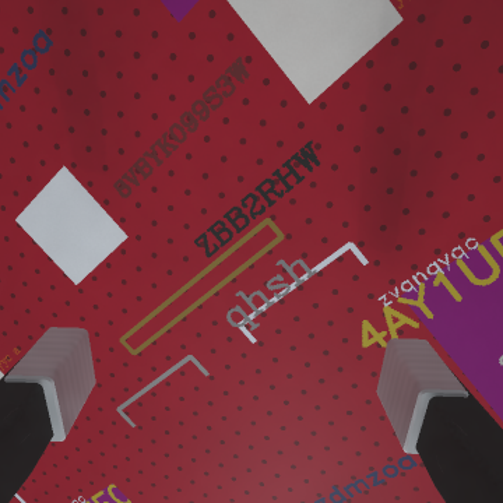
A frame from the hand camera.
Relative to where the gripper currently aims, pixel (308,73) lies 2 cm right and 8 cm up.
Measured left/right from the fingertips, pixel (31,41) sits 7 cm left.
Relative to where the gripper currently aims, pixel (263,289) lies 1 cm right and 1 cm up.
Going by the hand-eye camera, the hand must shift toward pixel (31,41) up.
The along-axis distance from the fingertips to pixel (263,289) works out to 3 cm.
